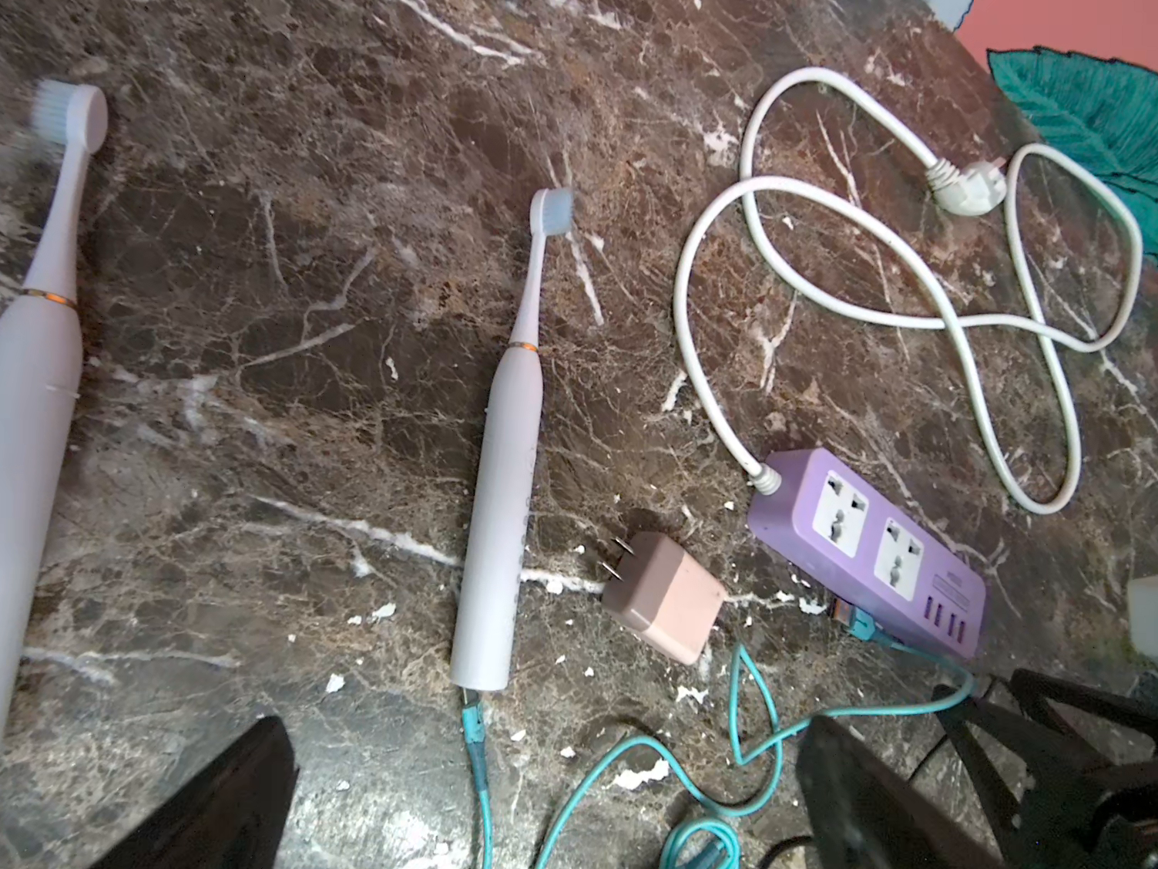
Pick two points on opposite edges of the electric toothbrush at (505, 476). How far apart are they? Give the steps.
Physical span ≈ 20.8 cm
Endpoints: (476, 690), (545, 189)
Span in pixels = √((545 − 476)² + (690 − 189)²) = 506 px
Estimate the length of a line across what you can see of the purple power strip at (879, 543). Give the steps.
Physical span ≈ 5.7 cm
Endpoints: (841, 597), (902, 512)
Span in pixels = √((902 − 841)² + (597 − 512)²) = 105 px
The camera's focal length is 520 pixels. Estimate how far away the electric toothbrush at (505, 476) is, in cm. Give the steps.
Distance from the camera = focal length × physical span / span in pixels = 520 × 20.8 / 506 = 21.4 cm
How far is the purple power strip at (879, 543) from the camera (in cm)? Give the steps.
Distance from the camera = focal length × physical span / span in pixels = 520 × 5.7 / 105 = 28.2 cm
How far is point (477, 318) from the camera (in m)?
0.244
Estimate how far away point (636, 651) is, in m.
0.257
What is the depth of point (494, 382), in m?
0.230
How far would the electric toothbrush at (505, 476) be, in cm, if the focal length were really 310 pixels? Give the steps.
Distance from the camera = focal length × physical span / span in pixels = 310 × 20.8 / 506 = 12.7 cm
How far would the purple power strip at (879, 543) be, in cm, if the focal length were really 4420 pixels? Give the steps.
Distance from the camera = focal length × physical span / span in pixels = 4420 × 5.7 / 105 = 239.9 cm
